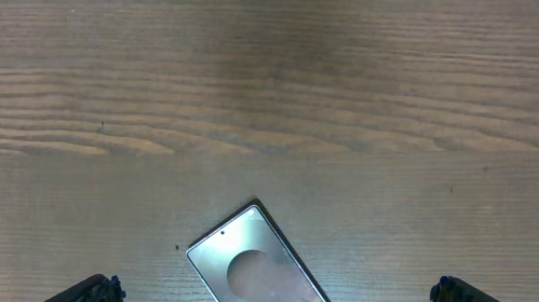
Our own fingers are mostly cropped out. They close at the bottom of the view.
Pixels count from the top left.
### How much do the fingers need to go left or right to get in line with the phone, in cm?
left by 1.6 cm

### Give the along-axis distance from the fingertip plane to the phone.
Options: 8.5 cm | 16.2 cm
16.2 cm

